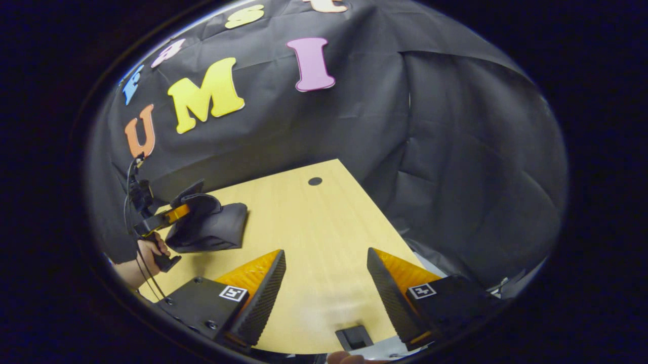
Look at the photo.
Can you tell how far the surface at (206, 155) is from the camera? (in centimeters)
57.4
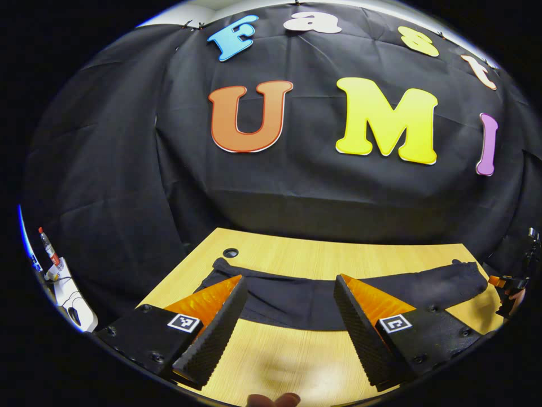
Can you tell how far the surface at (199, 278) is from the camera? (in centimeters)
43.0
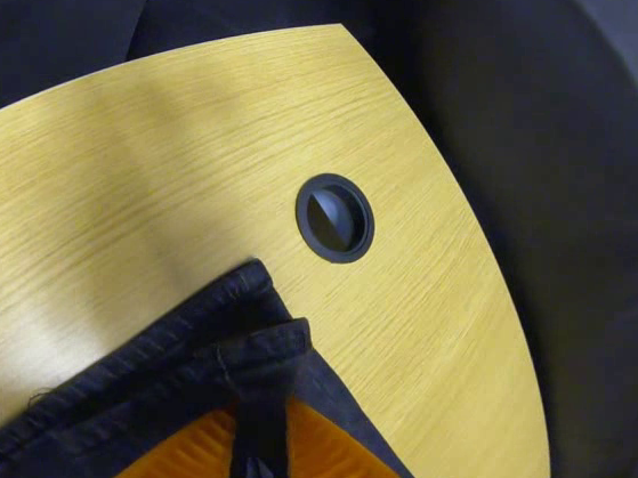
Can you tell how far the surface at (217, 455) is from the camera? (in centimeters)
8.8
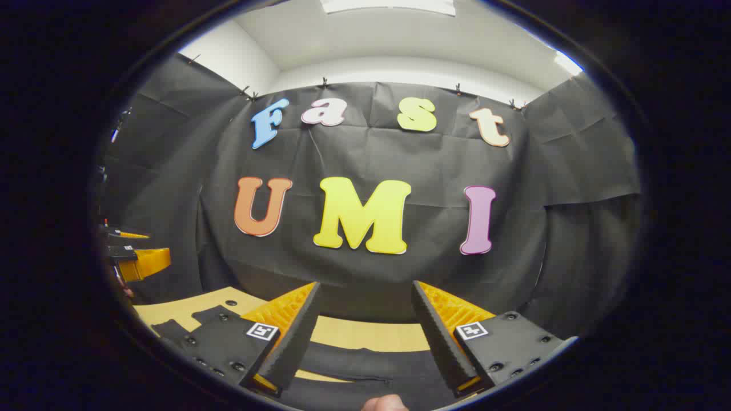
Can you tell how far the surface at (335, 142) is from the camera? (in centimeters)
70.3
